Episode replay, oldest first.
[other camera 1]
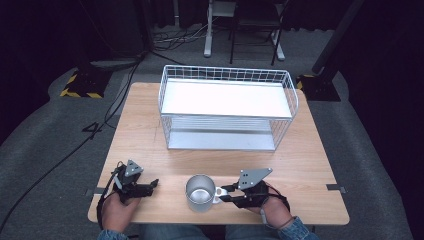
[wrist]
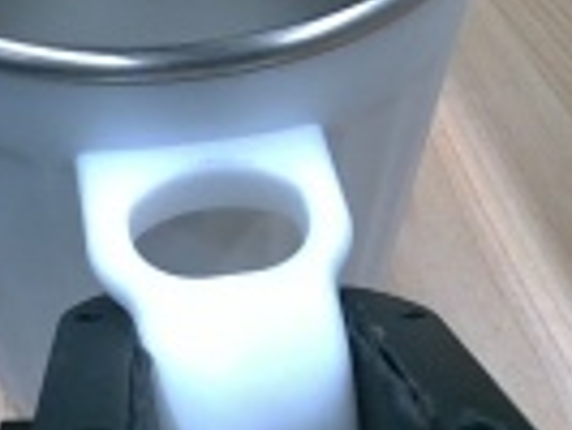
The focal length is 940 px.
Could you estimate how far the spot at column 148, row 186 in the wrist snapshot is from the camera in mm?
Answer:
81 millimetres
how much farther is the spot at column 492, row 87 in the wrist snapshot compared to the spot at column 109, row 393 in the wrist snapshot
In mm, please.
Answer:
170 millimetres
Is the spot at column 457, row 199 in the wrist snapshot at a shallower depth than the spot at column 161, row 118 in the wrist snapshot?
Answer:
No
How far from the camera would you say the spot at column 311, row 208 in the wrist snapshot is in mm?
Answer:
82 millimetres
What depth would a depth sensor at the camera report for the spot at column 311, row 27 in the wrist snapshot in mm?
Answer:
95 millimetres
